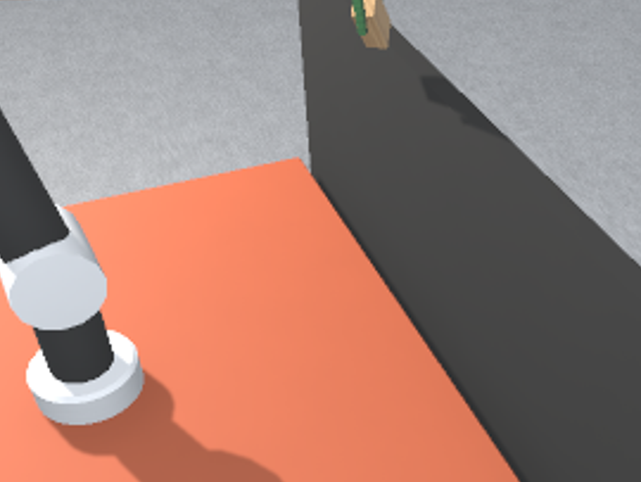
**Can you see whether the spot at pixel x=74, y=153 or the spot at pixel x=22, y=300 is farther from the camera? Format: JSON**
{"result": "spot at pixel x=74, y=153"}

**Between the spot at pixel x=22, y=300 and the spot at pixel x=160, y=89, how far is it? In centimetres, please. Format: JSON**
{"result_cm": 207.0}

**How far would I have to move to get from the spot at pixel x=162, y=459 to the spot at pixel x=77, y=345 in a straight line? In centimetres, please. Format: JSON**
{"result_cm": 11.8}

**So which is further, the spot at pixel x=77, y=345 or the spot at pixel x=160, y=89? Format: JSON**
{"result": "spot at pixel x=160, y=89"}

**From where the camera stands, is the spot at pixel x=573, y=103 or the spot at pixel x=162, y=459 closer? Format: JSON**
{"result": "spot at pixel x=162, y=459"}

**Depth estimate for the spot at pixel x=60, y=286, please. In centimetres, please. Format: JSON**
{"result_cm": 68.8}

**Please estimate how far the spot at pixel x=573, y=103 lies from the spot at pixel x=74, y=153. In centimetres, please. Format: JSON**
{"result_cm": 140.4}

